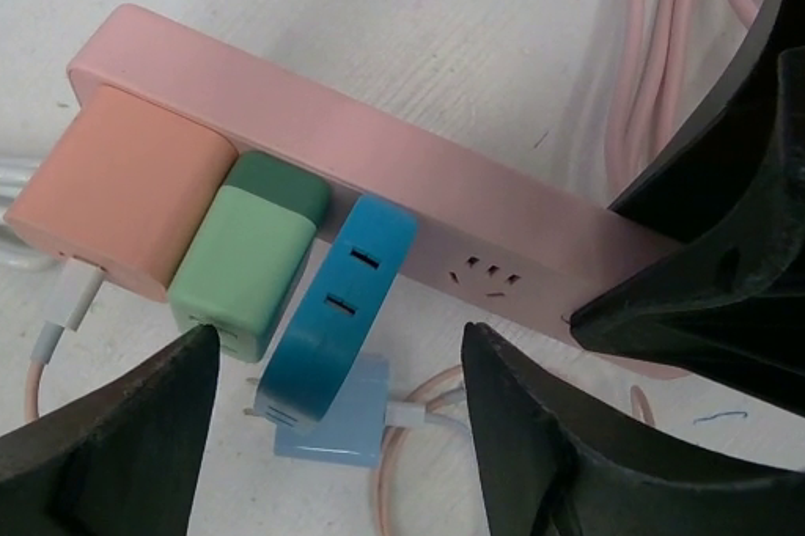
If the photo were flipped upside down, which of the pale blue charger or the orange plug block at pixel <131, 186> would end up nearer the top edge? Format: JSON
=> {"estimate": "the pale blue charger"}
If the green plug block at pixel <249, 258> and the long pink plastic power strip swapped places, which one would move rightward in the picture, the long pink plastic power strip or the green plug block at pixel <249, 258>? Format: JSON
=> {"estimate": "the green plug block"}
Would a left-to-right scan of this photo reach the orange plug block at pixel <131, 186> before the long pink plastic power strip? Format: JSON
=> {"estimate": "yes"}
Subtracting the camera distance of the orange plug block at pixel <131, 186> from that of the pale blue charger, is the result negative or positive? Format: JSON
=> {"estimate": "positive"}
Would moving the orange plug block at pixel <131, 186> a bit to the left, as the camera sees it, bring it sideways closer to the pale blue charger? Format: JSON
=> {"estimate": "no"}
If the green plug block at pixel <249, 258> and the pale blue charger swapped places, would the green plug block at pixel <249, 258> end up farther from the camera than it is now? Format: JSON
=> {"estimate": "yes"}
